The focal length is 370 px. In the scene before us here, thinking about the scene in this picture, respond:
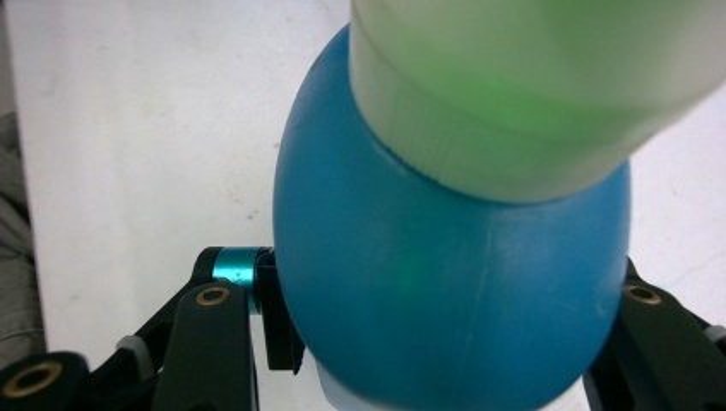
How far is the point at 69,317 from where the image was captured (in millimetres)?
203

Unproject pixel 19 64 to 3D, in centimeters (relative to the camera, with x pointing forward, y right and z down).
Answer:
(27.2, -25.2, -10.3)

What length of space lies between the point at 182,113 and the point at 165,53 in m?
0.06

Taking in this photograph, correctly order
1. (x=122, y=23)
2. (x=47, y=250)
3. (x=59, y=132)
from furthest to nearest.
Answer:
(x=122, y=23), (x=59, y=132), (x=47, y=250)

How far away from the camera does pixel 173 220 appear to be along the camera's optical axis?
22.7cm

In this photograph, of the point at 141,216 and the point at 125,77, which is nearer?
the point at 141,216

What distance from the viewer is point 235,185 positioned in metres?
0.24

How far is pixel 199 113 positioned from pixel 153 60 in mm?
64

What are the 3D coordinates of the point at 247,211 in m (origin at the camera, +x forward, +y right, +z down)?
(0.231, -0.071, 0.004)

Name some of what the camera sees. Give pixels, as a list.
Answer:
- cap (529,84)

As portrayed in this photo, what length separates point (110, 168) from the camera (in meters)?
0.24

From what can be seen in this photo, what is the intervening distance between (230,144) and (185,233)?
66 mm

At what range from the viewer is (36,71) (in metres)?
0.27

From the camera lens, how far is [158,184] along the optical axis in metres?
0.24

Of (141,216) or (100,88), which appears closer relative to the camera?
(141,216)

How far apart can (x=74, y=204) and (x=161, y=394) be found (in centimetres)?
23.9

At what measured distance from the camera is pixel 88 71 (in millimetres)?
271

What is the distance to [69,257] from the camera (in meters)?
0.22
